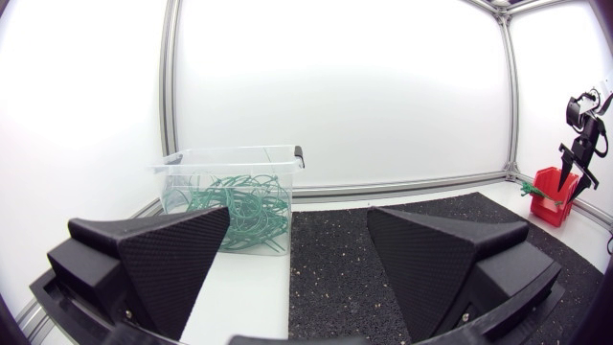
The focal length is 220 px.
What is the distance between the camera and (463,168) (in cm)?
64.3

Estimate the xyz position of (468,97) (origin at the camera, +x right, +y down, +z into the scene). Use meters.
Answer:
(0.631, -0.218, 0.595)

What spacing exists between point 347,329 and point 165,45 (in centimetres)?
77.3

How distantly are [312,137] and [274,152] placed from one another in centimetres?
17.4

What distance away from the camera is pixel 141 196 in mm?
455

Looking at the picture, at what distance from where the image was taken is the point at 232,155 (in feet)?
1.576

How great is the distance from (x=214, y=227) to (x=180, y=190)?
0.311 metres

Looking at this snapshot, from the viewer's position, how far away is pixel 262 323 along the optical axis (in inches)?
8.29

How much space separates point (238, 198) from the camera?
13.00 inches

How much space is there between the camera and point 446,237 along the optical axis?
4.0cm

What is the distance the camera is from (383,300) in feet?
0.736

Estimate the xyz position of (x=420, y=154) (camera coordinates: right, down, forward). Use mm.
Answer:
(401, -5, 632)

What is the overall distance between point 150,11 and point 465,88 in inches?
41.58

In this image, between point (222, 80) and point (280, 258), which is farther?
point (222, 80)

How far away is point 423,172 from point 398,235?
70.4 cm

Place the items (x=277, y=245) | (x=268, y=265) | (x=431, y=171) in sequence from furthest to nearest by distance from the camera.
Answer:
(x=431, y=171), (x=277, y=245), (x=268, y=265)

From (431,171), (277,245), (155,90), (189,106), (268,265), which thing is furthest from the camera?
(431,171)

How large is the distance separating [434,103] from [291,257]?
635 millimetres

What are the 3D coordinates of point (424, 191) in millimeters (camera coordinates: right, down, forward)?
(408, 111, 606)

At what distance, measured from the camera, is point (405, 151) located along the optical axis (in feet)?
2.066

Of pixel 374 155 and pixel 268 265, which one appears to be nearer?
pixel 268 265

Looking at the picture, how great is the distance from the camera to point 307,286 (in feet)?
0.881

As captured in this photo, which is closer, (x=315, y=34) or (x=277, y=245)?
(x=277, y=245)
